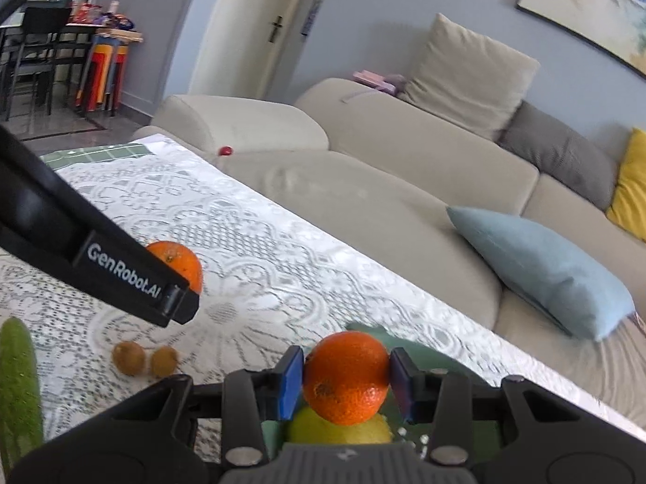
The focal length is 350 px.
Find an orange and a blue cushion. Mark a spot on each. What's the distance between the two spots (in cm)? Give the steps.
Orange: at (346, 371), depth ≈ 13.3 cm
Blue cushion: at (535, 262), depth ≈ 62.7 cm
Difference in the image plane ≈ 37.9 cm
Depth difference = 62.7 - 13.3 = 49.4 cm
Straight-line distance = √(difference in the image plane² + depth difference²) = √(37.9² + 49.4²) = 62.3 cm
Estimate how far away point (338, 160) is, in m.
1.011
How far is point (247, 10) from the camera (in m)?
2.075
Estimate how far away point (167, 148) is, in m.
0.662
